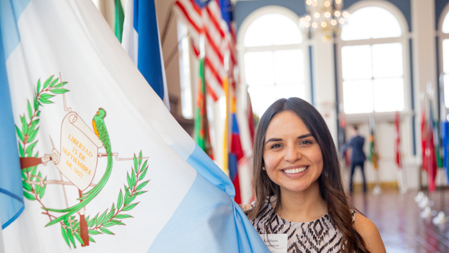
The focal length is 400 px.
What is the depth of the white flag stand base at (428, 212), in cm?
850.8
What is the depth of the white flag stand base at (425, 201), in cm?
982.0
